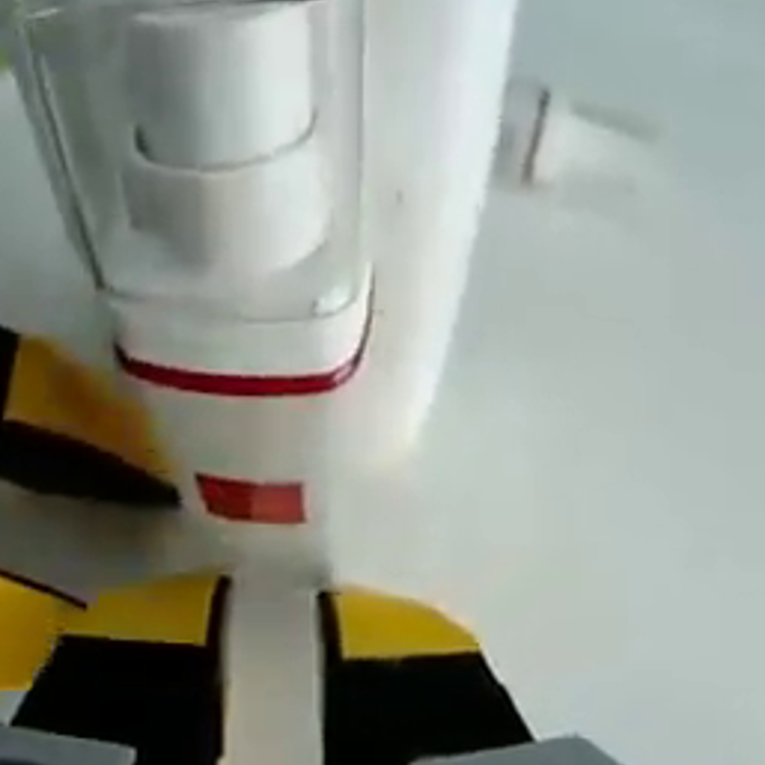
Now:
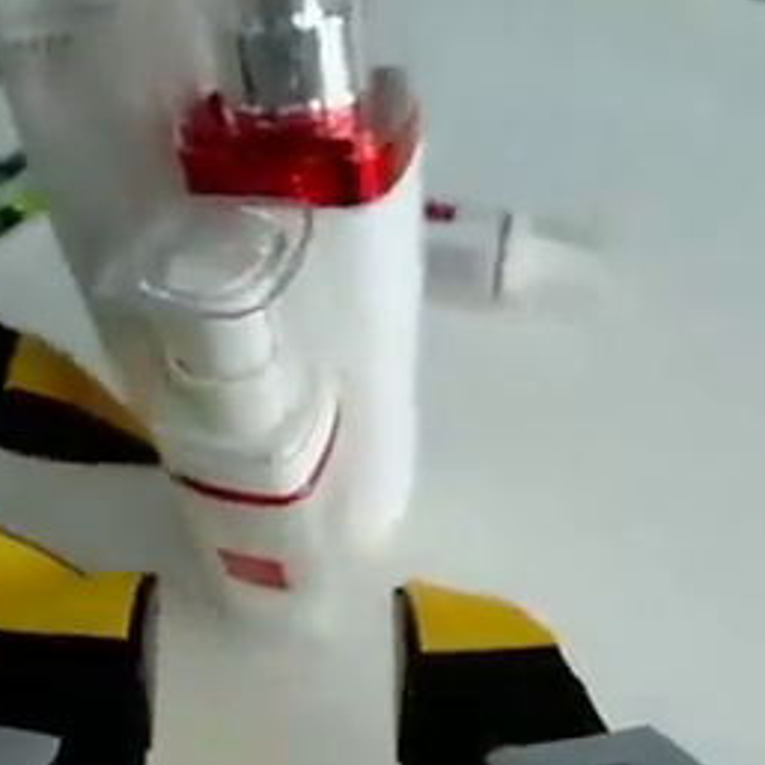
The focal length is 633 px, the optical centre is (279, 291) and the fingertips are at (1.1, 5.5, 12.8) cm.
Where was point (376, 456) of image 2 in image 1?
[415, 340]
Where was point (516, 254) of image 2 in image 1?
[552, 132]
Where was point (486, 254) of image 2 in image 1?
[522, 126]
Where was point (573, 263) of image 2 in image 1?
[609, 153]
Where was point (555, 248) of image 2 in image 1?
[592, 132]
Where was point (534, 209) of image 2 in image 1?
[572, 94]
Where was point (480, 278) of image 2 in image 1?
[514, 151]
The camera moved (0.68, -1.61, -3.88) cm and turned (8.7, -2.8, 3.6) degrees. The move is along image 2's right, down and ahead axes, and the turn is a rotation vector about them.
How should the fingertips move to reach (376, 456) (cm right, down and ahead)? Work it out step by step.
Match in image 1: (415, 340)
Lens distortion: small
Corrected for the turn = (415, 340) rotated by (-8.7, 2.8, -3.6) degrees = (457, 430)
Parallax in x = 457 - 376 = 81 px
Pixels from centre = 457 - 279 = 178 px
Depth = (focal length * move right - pixels from centre * move ahead) / parallax = (633 * 0.68 - 178 * (-3.88)) / 81 = (430.44 - (-690.64)) / 81 = 1121.08 / 81 = 13.8 cm
Right of the camera = (x - centre x) * depth / focal length = (376 - 279) * 13.8 / 633 = 2.1 cm
Down from the camera = (y - centre y) * depth / focal length = (456 - 291) * 13.8 / 633 = 3.6 cm
Offset = (right, down, depth) - fingertips = (2.1, 3.6, 13.8) - (1.1, 5.5, 12.8) = (1.0, -1.9, 1.0) cm
Between the fingers? no
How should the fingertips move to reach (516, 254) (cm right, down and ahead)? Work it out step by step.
Match in image 1: (552, 132)
Lens distortion: too large to triangulate
Depth by eye ~ 23.8 cm
Right of the camera ~ 9.4 cm
Down from the camera ~ -1.5 cm
Offset = (right, down, depth) - fingertips = (9.4, -1.5, 23.8) - (1.1, 5.5, 12.8) = (8.3, -7.0, 11.0) cm
Between the fingers? no
